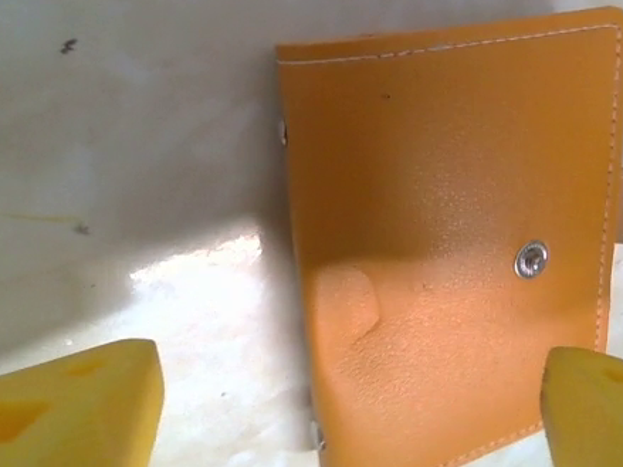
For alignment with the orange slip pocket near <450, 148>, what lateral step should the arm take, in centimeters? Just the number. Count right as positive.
+1.9
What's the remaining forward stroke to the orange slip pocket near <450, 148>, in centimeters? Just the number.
3.1
